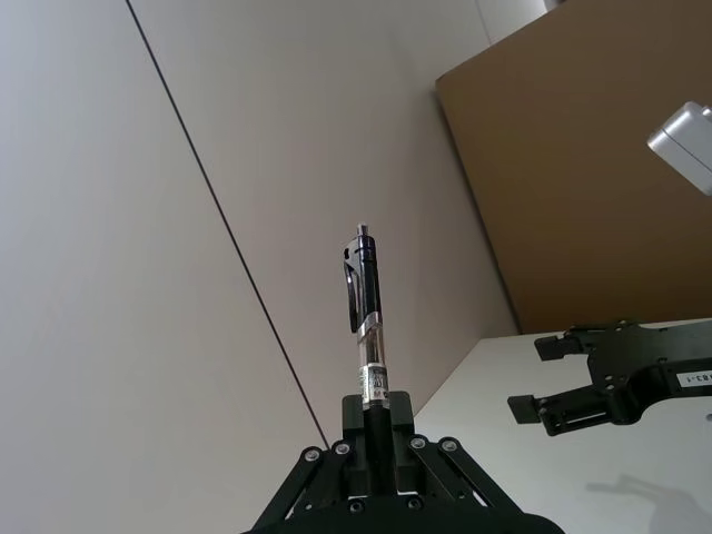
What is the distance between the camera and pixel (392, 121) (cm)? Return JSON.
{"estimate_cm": 79.4}
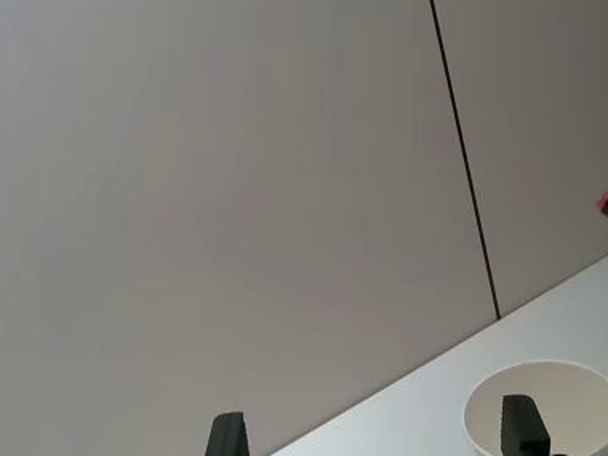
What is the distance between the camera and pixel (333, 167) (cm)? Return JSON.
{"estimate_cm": 51.6}
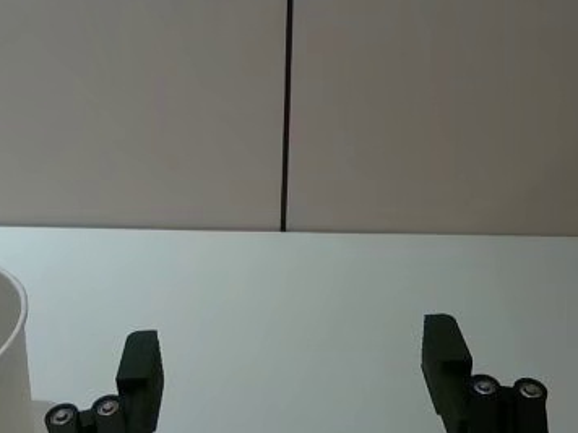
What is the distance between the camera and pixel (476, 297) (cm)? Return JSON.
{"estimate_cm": 46.1}
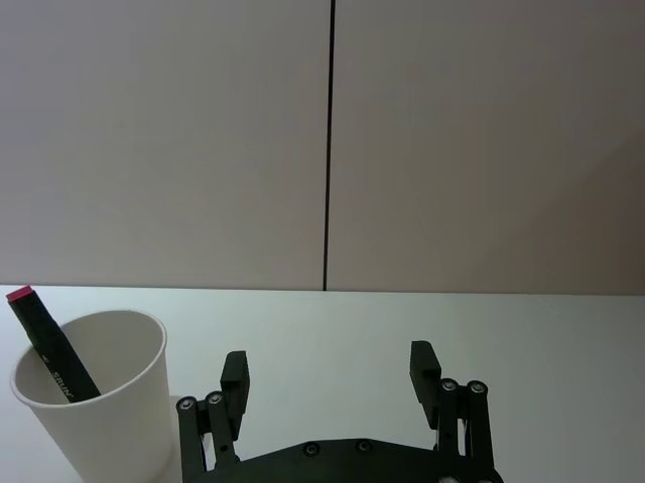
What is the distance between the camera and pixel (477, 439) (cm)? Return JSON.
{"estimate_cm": 13.0}
